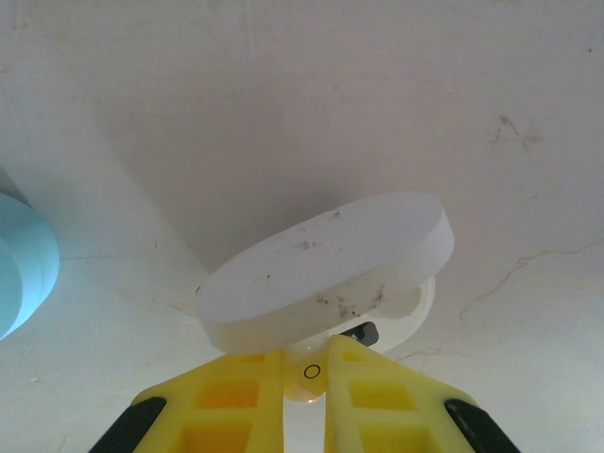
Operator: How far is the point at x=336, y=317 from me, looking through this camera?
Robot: About 65 millimeters.
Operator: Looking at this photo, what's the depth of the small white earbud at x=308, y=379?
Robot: About 88 millimeters.
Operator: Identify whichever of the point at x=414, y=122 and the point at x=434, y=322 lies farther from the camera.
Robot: The point at x=434, y=322.
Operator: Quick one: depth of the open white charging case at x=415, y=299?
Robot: About 108 millimeters.
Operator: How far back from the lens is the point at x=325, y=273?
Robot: About 68 millimeters.
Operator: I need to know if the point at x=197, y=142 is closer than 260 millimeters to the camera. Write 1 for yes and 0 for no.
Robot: 1
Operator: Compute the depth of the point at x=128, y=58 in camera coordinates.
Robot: About 97 millimeters.
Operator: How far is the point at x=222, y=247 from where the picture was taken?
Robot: About 115 millimeters.
